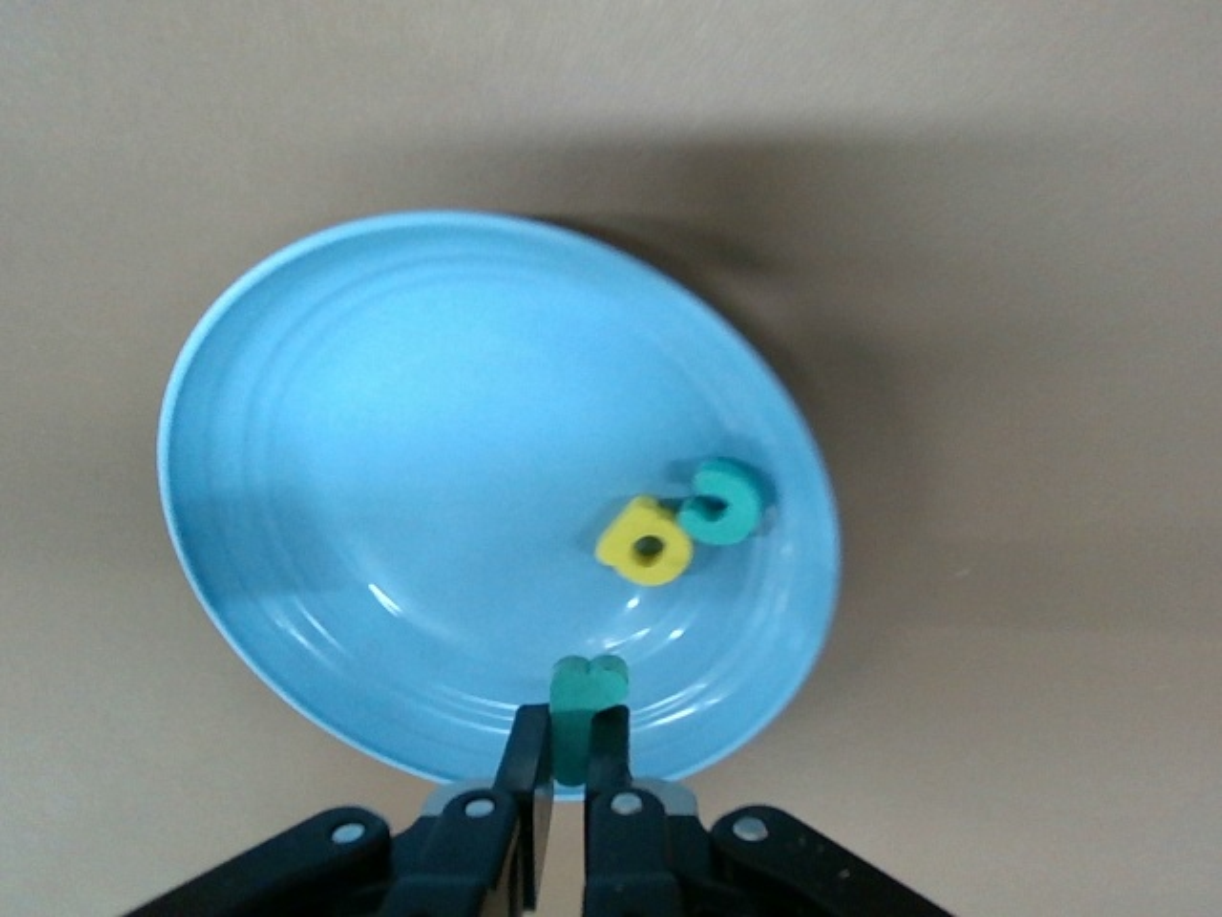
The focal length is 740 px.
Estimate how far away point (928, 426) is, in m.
0.204
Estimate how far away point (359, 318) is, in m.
0.204
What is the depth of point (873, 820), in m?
0.275
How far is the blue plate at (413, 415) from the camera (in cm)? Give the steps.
True size ≈ 19.1 cm
Edge pixels: (163, 501), (829, 490)
Apparent size = √((829 - 163)² + (501 - 490)²) = 666 px
Distance from the camera = focal length × true size / apparent size = 740 × 19.1 / 666 = 21.2 cm
